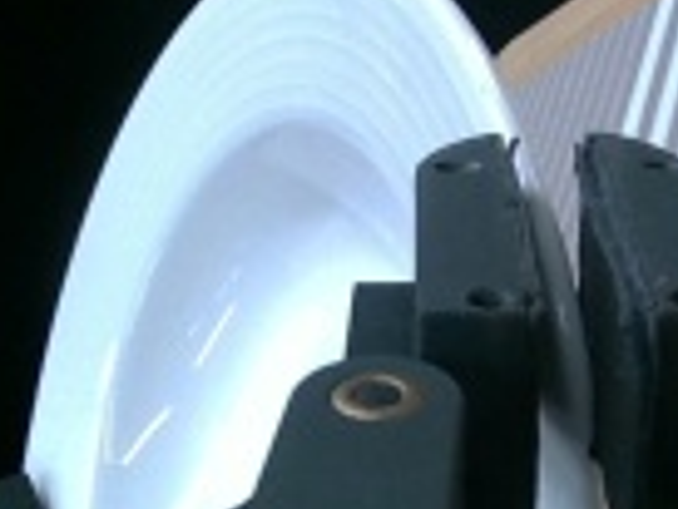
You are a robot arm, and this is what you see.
Which has the larger distance to the camera, the plate seen at (230,239) or the spot at pixel (532,61)? spot at pixel (532,61)
In this image, is the spot at pixel (378,462) over 100mm away from the camera? Answer yes or no. No.
how far between the spot at pixel (373,116) and the plate seen at (230,239)
Measure in mm. Number only. 61
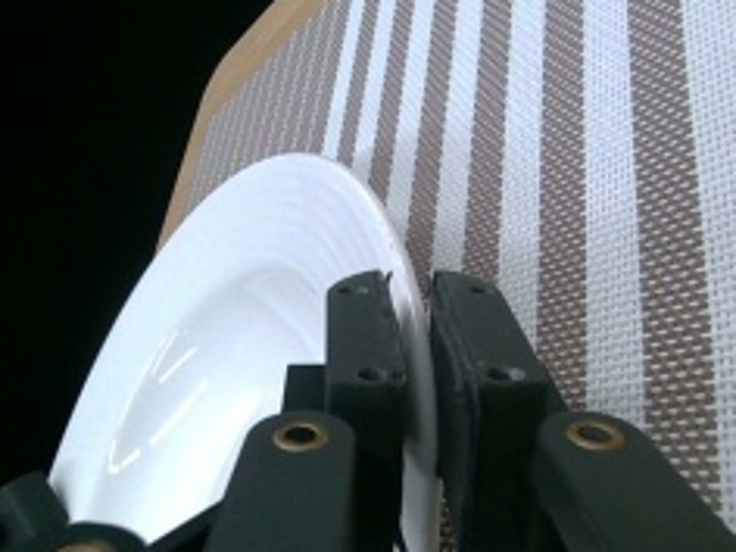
Which has the larger distance to the camera, the plate seen at (226,322) or the placemat seen at (631,151)? plate
In this image, is the spot at pixel (219,416) over 300mm away from the camera? Answer yes or no. No.
how far between the placemat seen at (631,151) and the spot at pixel (294,332)
Measure in mm. Number only. 100
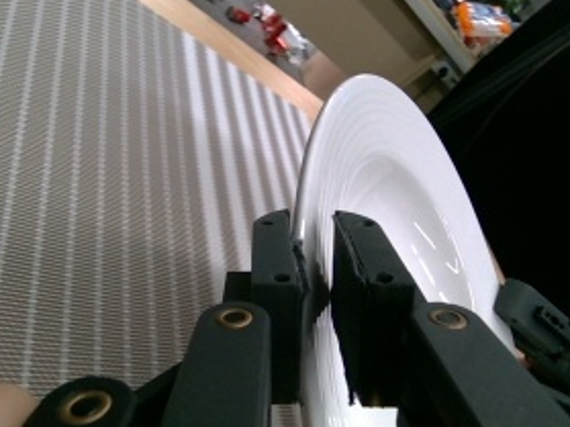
Which has the larger distance to the camera, the striped grey-and-white woven placemat seen at (25,203) or the spot at pixel (188,33)? spot at pixel (188,33)
In this image, is the spot at pixel (105,217) over 400mm away from the camera? Answer yes or no. No.
how far between the striped grey-and-white woven placemat seen at (25,203) and the spot at pixel (464,111)
Measure in mm. Number only. 1615
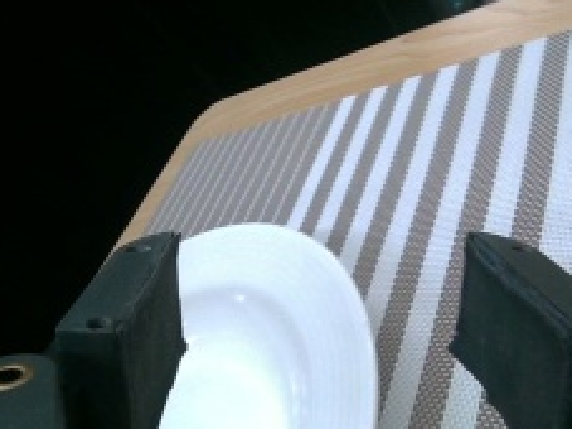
Which has the larger distance to the camera, the spot at pixel (91,379) or the spot at pixel (338,415)? spot at pixel (338,415)
In this image, is the spot at pixel (477,324) over 50mm away from the camera? Answer yes or no. Yes.
how far between the plate seen at (273,379) and the spot at pixel (245,64)
Measure in mm. Number only. 1268
